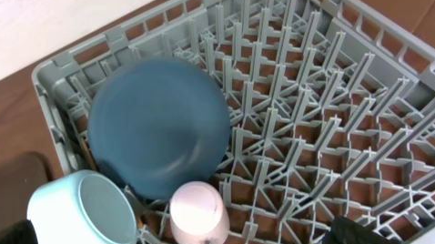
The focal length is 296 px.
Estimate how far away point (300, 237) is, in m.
0.375
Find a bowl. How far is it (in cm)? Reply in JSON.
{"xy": [83, 229], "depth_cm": 25.9}
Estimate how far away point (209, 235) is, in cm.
31.2
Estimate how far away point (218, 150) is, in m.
0.365
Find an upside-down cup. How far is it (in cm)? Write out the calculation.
Location: (199, 215)
Edge pixels: (171, 226), (225, 208)
Span in the image = √((225 − 171)² + (226 − 208)²) = 57 px
Actual span ≈ 6.1 cm
Distance = focal length × actual span / span in the image = 296 × 6.1 / 57 = 31.7 cm
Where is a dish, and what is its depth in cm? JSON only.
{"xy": [159, 126], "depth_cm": 36.0}
